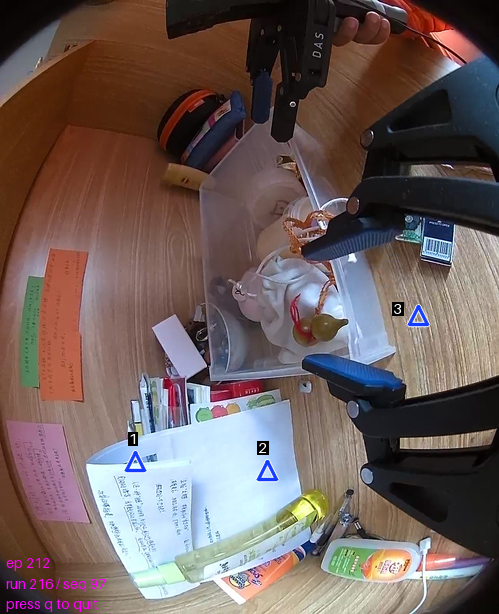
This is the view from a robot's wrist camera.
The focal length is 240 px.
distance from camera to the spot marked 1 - 130 millimetres
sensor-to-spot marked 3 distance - 149 millimetres
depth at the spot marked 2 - 206 millimetres
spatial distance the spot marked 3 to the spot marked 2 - 209 millimetres
